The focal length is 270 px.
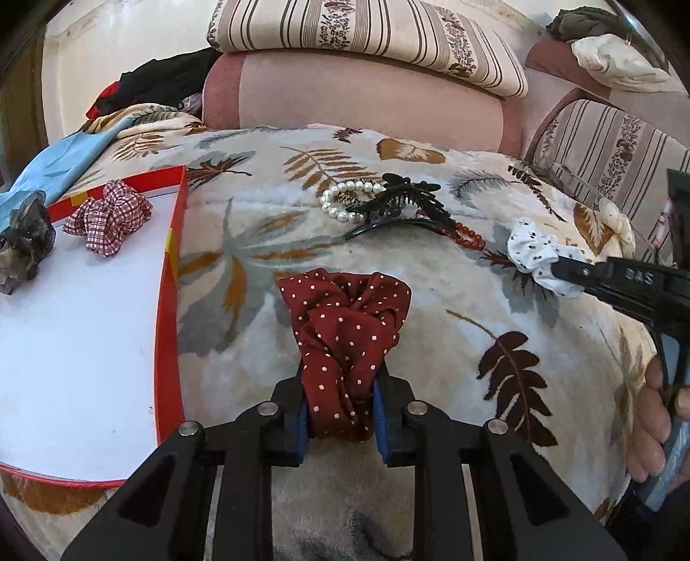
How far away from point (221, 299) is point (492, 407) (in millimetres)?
170

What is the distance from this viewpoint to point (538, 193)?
0.392m

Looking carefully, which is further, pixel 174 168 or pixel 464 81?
pixel 464 81

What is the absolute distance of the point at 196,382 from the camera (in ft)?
0.360

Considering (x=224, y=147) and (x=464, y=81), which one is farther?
(x=464, y=81)

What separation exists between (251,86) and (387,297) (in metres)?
0.540

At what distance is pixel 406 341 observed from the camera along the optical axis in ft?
0.486

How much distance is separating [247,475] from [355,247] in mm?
174

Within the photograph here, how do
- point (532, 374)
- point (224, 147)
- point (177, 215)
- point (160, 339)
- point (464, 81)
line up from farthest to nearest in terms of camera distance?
point (464, 81)
point (224, 147)
point (177, 215)
point (532, 374)
point (160, 339)

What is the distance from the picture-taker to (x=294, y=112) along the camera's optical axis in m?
0.446

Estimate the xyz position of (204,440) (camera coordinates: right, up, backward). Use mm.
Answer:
(-41, -45, -62)

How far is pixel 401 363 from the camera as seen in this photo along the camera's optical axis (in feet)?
0.450

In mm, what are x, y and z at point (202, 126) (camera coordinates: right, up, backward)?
(-293, 338, -419)

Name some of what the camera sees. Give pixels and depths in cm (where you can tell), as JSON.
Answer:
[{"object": "blue cloth", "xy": [56, 164]}, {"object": "small cream bow", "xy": [616, 225]}, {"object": "red bead bracelet", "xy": [466, 233]}, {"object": "dark red polka-dot scrunchie", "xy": [345, 327], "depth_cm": 10.3}, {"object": "grey scrunchie", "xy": [26, 241]}, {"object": "red-rimmed white tray", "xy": [170, 276], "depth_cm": 12.7}]

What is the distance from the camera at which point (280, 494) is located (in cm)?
8.1

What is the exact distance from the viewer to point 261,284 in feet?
0.532

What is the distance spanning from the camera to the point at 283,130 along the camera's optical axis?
40.2 centimetres

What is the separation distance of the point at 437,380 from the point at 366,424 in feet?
0.191
